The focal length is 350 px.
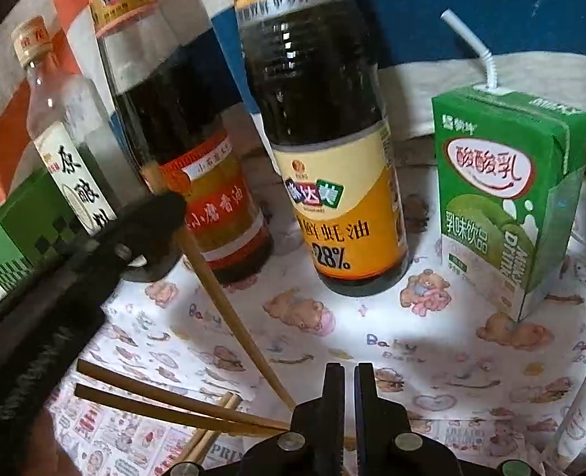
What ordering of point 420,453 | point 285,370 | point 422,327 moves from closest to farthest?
1. point 420,453
2. point 422,327
3. point 285,370

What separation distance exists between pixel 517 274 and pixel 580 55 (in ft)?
0.384

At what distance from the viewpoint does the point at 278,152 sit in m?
0.159

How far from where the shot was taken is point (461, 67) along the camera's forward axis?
0.147 meters

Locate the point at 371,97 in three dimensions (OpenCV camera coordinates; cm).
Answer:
(3.2, -6.2, 14.0)

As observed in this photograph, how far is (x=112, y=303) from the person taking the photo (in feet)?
0.957

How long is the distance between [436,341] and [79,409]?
488mm

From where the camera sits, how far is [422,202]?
24.4cm

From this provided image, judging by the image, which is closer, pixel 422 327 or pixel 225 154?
pixel 422 327

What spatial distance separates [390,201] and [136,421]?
38.3 cm

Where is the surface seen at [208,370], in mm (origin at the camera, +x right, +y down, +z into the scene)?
(-84, 122, 305)

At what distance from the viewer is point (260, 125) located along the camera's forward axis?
20.2 cm

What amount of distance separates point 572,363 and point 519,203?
0.134m

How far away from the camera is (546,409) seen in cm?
19.5

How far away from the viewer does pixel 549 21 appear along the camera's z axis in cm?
10.5

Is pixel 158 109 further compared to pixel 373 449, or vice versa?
pixel 158 109

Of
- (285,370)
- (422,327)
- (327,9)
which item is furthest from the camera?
(285,370)

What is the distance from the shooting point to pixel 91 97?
0.213 metres

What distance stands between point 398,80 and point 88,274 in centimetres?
17.1

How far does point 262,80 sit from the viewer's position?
13.9 centimetres

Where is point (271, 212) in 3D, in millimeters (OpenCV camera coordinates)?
(-18, -22, 294)

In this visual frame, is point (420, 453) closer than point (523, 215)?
Yes

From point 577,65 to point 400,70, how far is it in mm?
94
